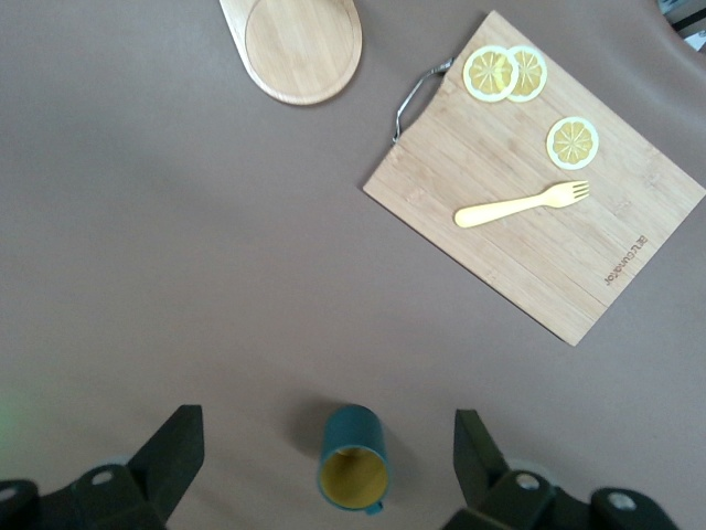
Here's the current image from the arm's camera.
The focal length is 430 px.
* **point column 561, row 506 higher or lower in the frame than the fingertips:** lower
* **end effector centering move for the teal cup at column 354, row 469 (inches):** right 0.3; down 8.5
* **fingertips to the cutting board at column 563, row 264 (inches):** 17.3
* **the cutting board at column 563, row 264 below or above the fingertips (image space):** above
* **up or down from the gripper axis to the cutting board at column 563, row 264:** up
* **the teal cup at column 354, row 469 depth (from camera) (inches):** 20.7
